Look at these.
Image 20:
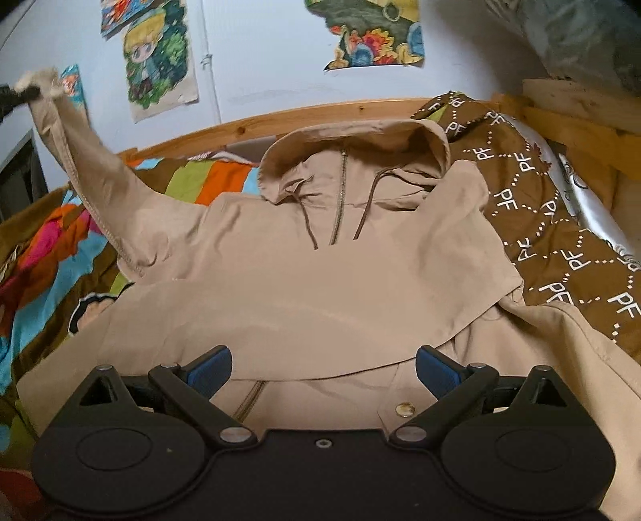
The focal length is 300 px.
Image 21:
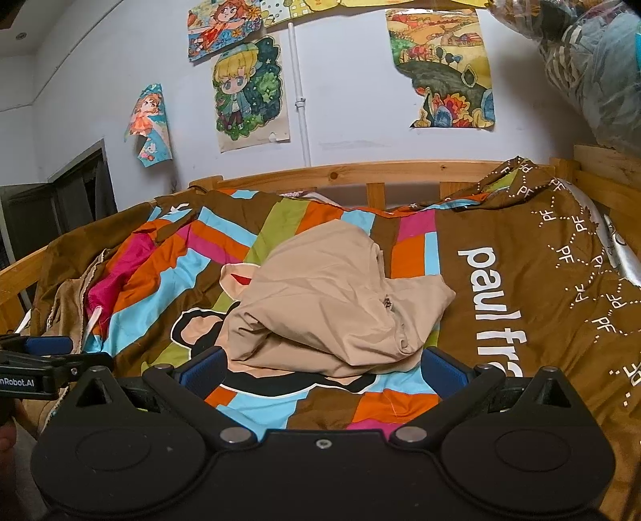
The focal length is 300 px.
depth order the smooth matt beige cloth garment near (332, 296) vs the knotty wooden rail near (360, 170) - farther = the knotty wooden rail
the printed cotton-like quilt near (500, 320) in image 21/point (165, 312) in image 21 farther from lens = point (165, 312) in image 21
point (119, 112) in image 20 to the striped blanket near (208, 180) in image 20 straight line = 530 millimetres
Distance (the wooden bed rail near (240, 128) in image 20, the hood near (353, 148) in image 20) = 350 millimetres
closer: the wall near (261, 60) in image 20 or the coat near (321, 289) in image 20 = the coat
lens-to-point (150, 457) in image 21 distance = 43 millimetres
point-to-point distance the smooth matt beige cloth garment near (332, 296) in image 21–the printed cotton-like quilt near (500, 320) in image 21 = 245 millimetres
